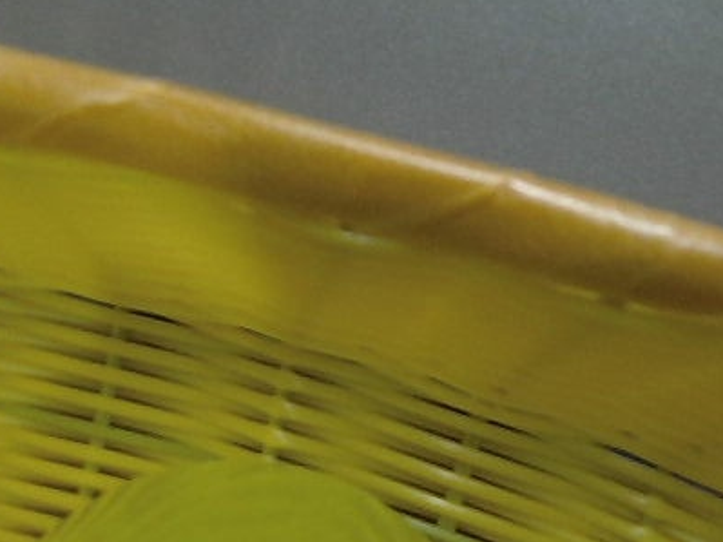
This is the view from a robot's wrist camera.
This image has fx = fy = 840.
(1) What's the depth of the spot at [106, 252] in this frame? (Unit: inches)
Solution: 5in
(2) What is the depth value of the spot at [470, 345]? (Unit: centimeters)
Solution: 13cm
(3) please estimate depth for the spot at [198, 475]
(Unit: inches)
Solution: 6in
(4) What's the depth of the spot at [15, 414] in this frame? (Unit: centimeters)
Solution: 16cm
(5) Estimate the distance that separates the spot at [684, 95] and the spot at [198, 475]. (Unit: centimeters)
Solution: 12cm
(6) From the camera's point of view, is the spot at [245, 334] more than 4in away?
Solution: Yes
